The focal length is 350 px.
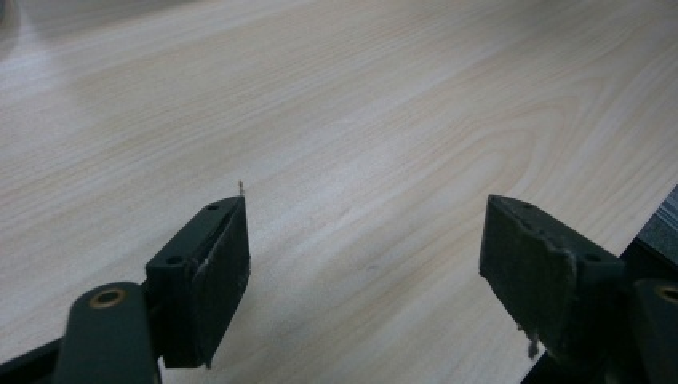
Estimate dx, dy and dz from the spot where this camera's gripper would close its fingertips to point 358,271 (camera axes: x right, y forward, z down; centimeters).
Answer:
(-0.3, 0.9, 2.0)

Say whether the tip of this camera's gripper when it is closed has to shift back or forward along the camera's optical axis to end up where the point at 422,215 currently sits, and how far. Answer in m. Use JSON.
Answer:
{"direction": "forward", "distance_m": 0.024}

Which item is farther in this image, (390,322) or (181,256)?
(390,322)

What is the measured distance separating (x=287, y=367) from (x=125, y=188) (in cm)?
8.3

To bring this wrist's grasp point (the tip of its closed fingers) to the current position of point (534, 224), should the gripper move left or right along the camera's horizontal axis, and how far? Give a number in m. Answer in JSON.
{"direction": "right", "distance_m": 0.034}

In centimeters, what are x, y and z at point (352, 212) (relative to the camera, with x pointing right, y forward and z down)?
(0.5, 13.3, 0.7)

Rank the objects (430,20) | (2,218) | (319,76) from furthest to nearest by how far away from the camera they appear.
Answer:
(430,20), (319,76), (2,218)

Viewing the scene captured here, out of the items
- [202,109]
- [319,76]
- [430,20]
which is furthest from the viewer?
[430,20]

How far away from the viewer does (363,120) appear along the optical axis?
0.156 meters

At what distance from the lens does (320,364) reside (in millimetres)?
106

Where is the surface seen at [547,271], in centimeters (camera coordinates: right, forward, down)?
(4.2, 7.0, 1.6)

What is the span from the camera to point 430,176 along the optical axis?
0.147 meters

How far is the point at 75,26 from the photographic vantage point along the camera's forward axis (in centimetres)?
15.3

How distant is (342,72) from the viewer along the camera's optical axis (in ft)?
0.552

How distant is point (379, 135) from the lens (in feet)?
0.503

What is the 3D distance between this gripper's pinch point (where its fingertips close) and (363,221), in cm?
1.9

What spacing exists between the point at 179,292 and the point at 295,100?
110mm

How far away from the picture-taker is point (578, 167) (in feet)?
0.543

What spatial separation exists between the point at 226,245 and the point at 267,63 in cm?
11.2

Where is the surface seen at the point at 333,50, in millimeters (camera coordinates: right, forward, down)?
(-3, 174, -71)

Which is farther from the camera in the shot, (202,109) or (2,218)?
(202,109)

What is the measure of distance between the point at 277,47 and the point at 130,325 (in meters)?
0.147

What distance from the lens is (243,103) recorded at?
14.9cm

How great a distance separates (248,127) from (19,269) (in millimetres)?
87

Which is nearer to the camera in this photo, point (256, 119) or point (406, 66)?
point (256, 119)

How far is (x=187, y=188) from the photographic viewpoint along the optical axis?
0.413 feet
